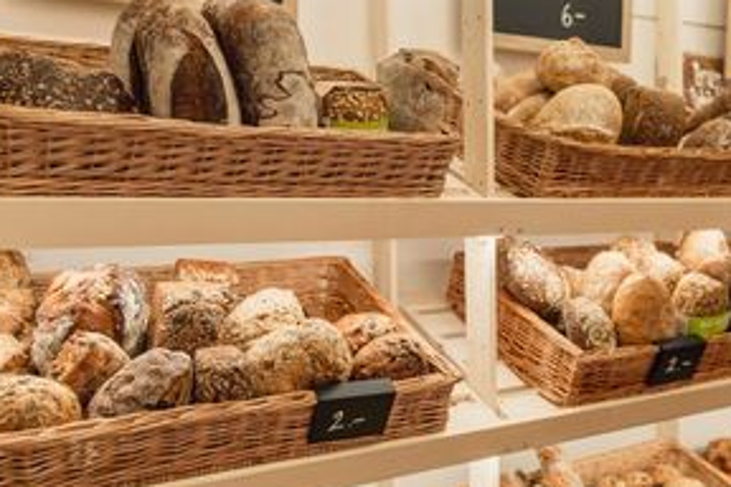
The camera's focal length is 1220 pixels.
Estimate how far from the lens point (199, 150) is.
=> Close to 1.29m.
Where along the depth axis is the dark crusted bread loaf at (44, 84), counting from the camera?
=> It's about 1.24m away.
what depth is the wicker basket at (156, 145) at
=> Maybe 1.26m.
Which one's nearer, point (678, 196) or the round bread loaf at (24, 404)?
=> The round bread loaf at (24, 404) sits closer.
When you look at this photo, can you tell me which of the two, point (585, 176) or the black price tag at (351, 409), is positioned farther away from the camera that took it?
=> Point (585, 176) sits farther back.
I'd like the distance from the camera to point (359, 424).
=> That's 1.41m.
